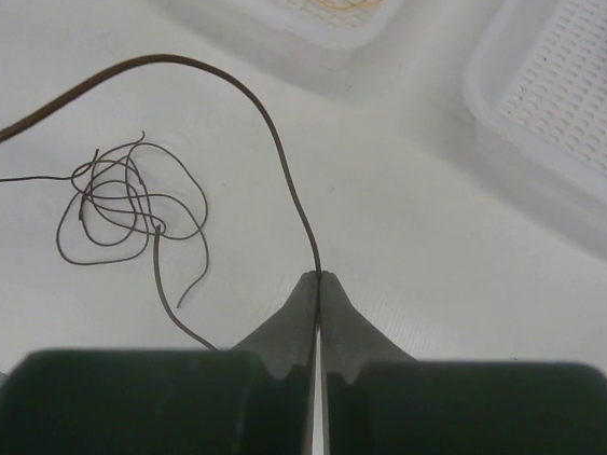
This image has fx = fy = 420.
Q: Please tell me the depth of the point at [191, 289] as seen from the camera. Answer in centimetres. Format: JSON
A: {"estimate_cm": 36.9}
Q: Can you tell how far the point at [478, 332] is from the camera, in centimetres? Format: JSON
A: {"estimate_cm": 34.8}
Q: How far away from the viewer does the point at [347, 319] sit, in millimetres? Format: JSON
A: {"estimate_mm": 99}
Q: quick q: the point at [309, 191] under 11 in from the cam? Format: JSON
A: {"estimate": false}
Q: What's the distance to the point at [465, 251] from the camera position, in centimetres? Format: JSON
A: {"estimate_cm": 36.1}
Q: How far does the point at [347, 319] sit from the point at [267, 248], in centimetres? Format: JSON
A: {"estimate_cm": 27.7}
